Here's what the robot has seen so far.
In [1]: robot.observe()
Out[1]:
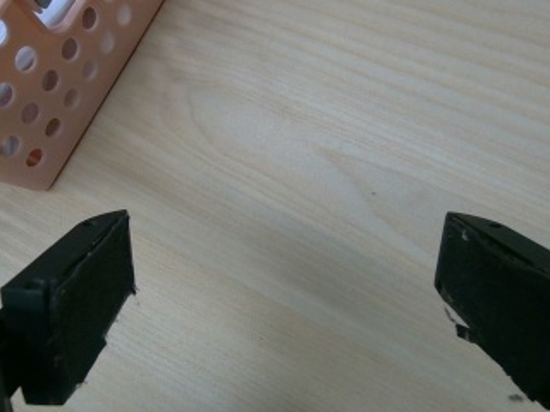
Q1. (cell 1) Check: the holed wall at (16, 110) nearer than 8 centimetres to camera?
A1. Nope

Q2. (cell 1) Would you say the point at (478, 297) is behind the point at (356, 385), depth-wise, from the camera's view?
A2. Nope

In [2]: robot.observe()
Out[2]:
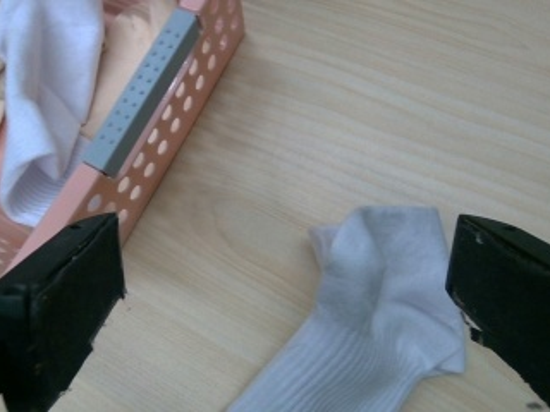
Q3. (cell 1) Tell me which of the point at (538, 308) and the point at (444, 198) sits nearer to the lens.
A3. The point at (538, 308)

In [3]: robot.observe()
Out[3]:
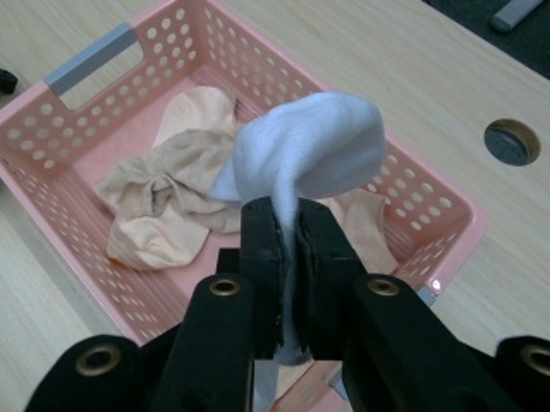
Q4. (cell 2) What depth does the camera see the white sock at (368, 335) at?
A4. 19.7 centimetres

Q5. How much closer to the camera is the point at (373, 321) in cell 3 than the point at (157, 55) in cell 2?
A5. 8.9 centimetres

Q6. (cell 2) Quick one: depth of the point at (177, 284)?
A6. 21.1 centimetres

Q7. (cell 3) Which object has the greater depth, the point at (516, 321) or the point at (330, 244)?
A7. The point at (516, 321)

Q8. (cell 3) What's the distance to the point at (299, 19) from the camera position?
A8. 40.1 centimetres

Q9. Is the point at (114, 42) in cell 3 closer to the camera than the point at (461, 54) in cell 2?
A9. Nope

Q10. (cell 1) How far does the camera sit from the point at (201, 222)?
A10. 16.7 centimetres

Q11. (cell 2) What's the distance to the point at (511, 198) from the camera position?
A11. 21.3 centimetres

